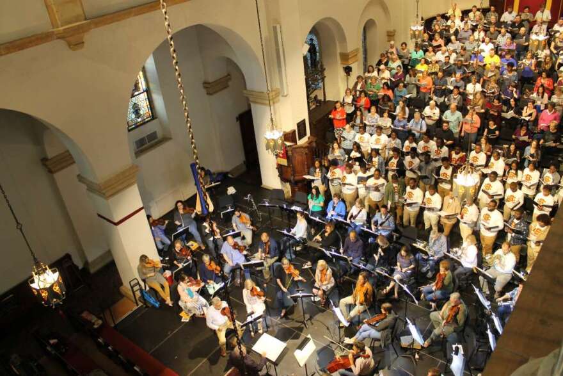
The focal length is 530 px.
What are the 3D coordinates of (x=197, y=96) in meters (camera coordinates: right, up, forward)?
(-2.30, 2.50, 14.62)

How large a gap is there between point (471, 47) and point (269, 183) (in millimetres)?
8461

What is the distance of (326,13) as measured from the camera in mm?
15367

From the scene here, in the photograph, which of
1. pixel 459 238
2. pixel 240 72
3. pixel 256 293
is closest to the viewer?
pixel 256 293

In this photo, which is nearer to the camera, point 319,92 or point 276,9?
point 276,9

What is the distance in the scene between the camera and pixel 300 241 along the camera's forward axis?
12062 millimetres

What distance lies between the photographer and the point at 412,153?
41.8 ft

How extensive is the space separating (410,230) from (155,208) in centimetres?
691

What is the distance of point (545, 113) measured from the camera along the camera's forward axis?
517 inches

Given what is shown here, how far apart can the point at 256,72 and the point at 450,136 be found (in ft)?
17.1

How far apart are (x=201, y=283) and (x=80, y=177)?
314 centimetres

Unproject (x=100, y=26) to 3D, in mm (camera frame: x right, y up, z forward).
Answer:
(-3115, 2779, 9219)

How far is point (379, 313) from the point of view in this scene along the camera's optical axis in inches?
399

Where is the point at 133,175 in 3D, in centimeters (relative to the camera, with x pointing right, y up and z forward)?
(-292, 25, 1054)

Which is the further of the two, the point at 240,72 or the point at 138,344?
the point at 240,72

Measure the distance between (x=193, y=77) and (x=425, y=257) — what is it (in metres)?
7.71

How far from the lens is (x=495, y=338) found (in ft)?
27.0

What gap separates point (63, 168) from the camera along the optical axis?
11.5m

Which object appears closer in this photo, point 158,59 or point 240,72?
point 158,59

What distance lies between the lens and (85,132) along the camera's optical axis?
31.6 ft

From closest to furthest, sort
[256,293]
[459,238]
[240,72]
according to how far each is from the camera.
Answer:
1. [256,293]
2. [459,238]
3. [240,72]

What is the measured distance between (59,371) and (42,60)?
5.77 m

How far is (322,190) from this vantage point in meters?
13.6
